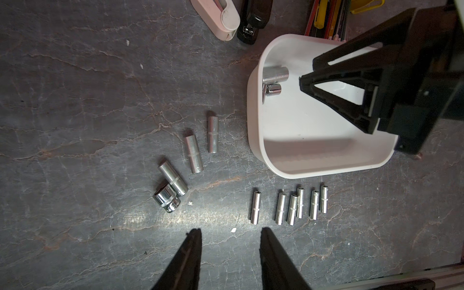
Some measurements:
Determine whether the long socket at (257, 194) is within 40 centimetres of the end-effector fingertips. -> yep
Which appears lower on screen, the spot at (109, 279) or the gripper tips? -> the spot at (109, 279)
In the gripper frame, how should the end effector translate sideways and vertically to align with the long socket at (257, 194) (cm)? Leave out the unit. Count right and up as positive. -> (4, -10)
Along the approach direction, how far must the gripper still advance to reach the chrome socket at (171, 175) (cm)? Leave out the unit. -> 11
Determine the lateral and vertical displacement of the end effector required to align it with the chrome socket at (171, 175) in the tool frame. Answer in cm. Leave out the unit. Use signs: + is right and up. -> (-8, -4)
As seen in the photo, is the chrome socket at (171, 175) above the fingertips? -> yep
